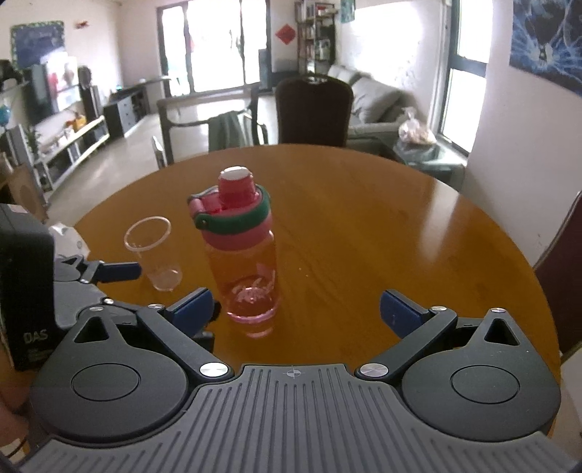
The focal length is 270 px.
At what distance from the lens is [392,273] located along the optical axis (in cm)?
38.0

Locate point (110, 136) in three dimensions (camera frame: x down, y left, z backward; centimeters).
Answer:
(-155.3, 293.8, -326.5)

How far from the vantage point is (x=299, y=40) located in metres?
3.778

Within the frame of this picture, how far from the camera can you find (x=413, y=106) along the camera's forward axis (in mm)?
1751

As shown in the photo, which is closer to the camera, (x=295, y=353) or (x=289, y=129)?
(x=295, y=353)

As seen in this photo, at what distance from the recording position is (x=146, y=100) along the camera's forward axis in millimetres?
3896

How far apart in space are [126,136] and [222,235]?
432.6cm

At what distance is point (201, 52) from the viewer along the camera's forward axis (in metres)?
3.824

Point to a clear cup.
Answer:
(155, 258)

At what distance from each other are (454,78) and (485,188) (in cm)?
75.0

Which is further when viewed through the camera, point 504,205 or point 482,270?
point 504,205

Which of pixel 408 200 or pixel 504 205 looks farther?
pixel 504 205

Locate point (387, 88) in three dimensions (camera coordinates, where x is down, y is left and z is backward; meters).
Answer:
(-1.194, -0.716, -1.882)

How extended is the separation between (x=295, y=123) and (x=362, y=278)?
1093mm

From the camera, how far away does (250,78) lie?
4.308m

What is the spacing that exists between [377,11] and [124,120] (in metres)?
3.744

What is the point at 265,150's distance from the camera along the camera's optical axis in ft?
2.389

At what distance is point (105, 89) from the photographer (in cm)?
309.5
